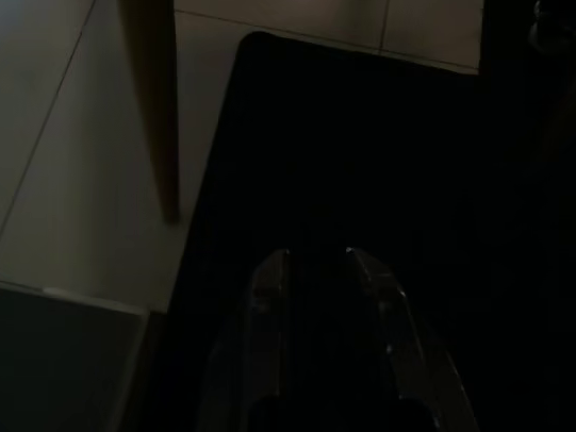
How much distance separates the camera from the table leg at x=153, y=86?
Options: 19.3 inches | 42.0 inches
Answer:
19.3 inches
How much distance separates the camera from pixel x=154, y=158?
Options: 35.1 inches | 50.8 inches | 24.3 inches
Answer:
24.3 inches
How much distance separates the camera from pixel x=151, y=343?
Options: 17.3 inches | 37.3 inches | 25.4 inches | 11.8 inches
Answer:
25.4 inches
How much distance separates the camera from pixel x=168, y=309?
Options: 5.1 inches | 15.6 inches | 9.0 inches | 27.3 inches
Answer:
27.3 inches
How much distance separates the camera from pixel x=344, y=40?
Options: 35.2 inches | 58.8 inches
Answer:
35.2 inches
